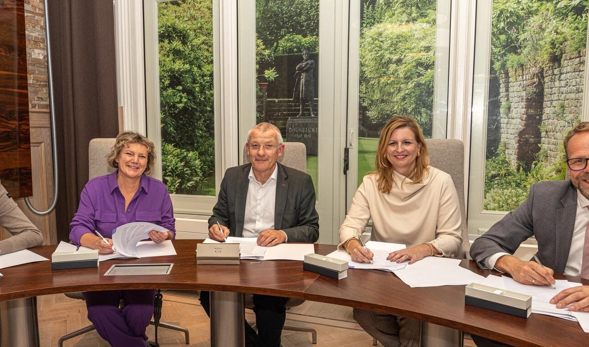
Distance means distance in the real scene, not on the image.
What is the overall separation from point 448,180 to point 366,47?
55.4 inches

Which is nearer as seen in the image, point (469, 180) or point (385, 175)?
point (385, 175)

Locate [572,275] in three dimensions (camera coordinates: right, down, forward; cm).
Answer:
(94, 34, 168)

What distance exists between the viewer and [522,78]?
2952 millimetres

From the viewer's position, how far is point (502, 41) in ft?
9.74

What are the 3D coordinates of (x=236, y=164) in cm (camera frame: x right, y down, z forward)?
(-44, -7, 358)

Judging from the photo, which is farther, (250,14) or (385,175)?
(250,14)

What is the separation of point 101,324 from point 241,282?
992 millimetres

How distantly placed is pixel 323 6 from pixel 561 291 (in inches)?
99.6

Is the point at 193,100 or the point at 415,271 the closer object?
the point at 415,271

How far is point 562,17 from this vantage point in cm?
284

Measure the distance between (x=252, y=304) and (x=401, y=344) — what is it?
696mm

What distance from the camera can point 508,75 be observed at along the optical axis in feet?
9.77

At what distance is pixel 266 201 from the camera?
2.39m

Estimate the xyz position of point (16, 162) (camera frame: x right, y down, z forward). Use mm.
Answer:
(-1872, -76, 3157)

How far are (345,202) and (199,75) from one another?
1475 millimetres

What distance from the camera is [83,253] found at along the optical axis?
161cm

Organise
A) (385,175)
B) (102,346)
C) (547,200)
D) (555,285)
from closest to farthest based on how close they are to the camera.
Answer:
(555,285), (547,200), (385,175), (102,346)

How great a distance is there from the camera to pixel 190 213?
3.79 meters

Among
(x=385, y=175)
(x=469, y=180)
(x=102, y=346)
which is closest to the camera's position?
(x=385, y=175)

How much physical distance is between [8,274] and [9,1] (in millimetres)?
2309

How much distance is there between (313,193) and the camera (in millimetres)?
2337

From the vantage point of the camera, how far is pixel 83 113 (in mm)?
3628
